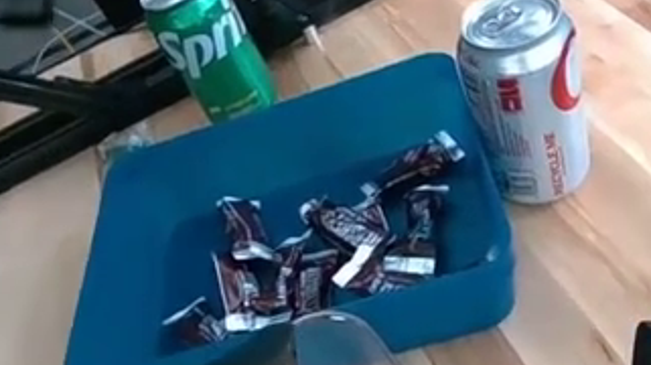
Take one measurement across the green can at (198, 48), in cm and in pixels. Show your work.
Actual size: about 6.1 cm
Opposite edges: (172, 62), (244, 25)
Size in pixels = sqrt((244 - 172)^2 + (62 - 25)^2) = 81 px
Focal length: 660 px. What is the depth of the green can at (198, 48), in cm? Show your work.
Depth = focal length * actual size / size in pixels = 660 * 6.1 / 81 = 49.7 cm
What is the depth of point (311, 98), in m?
0.45
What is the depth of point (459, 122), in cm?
45.9
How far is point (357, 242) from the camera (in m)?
0.41
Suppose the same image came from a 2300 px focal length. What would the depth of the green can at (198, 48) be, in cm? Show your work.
Depth = focal length * actual size / size in pixels = 2300 * 6.1 / 81 = 173.2 cm
